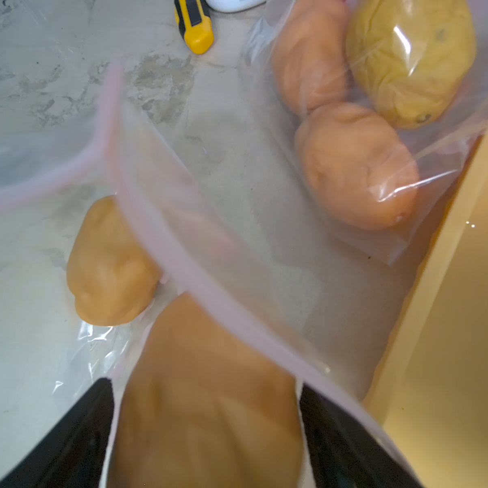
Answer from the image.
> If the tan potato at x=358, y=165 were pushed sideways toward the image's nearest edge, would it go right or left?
right
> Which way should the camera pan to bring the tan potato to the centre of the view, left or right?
right
